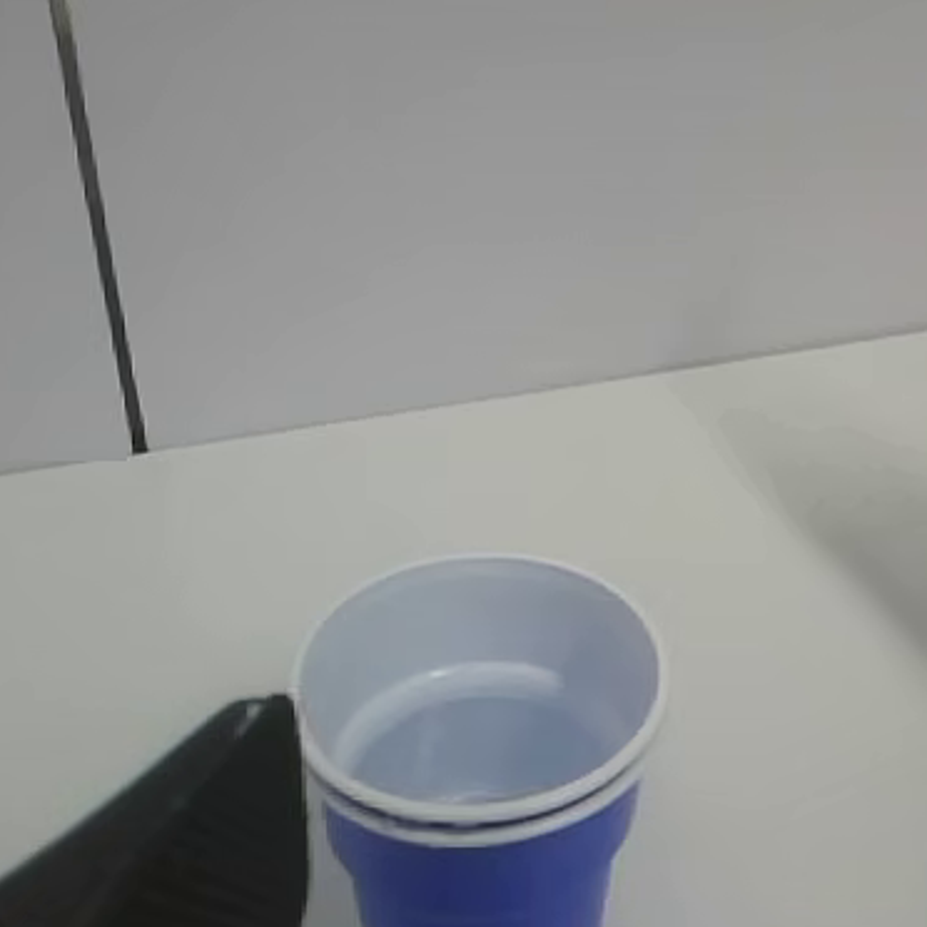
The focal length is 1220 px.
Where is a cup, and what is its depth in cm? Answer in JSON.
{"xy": [482, 698], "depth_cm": 26.2}
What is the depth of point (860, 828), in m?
0.31
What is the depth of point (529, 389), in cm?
48.9
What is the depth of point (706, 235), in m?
0.48
